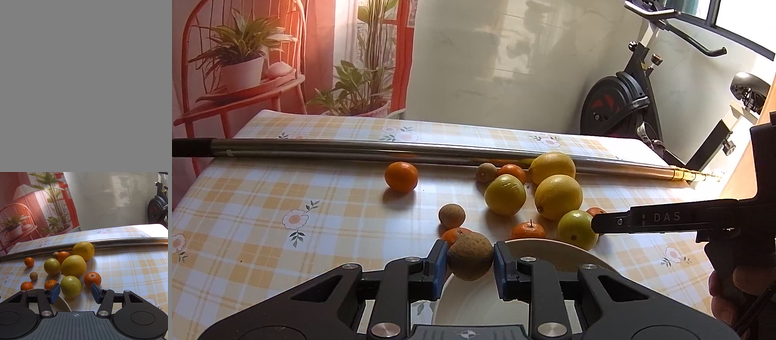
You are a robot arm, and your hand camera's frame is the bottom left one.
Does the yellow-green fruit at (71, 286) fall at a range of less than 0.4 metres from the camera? Yes.
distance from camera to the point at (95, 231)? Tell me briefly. The range from the camera to the point at (95, 231) is 0.406 metres.
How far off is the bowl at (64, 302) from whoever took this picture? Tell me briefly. The z-distance from the camera to the bowl at (64, 302) is 0.166 metres.
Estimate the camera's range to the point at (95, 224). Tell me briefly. Seen from the camera, the point at (95, 224) lies at a depth of 1.371 metres.
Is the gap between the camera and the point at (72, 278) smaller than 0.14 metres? No.
